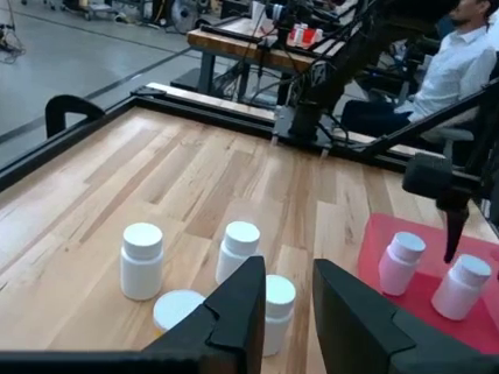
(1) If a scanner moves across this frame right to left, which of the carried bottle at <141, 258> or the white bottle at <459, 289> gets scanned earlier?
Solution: the white bottle
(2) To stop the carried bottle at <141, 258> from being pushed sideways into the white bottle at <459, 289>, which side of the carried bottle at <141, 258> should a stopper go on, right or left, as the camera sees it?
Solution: right
